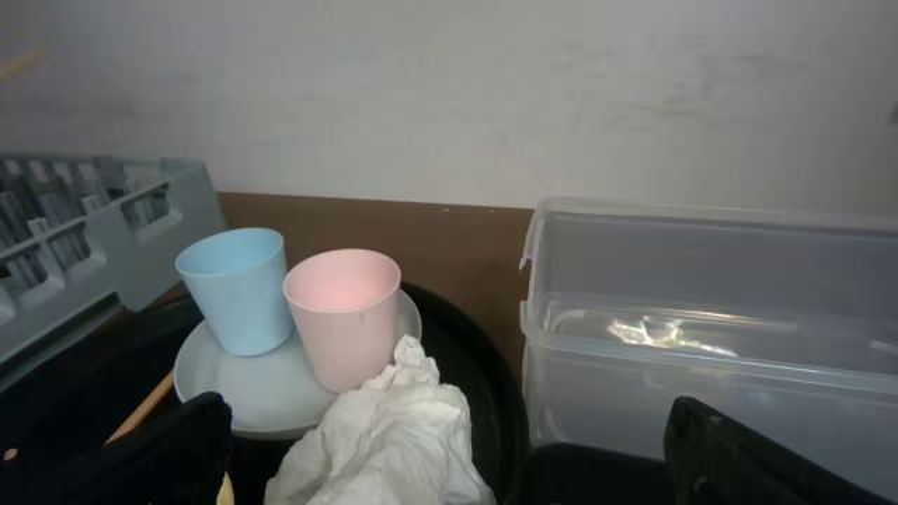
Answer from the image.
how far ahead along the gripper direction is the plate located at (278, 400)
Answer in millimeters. 180 mm
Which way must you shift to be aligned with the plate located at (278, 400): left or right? Left
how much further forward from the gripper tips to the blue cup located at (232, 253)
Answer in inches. 10.2 in
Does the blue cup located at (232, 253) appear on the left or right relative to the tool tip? Left
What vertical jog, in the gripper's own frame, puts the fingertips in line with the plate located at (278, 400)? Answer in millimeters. Down: 162 mm
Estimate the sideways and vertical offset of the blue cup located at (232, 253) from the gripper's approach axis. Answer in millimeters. Left: 174 mm / down: 83 mm
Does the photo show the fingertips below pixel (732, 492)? No
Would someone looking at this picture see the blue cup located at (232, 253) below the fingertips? No
